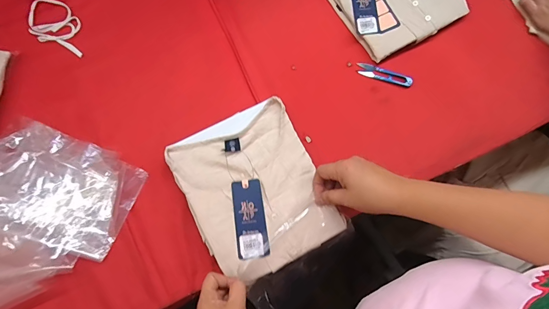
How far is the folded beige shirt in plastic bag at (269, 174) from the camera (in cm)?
53.7
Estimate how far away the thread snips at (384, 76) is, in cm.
61.5
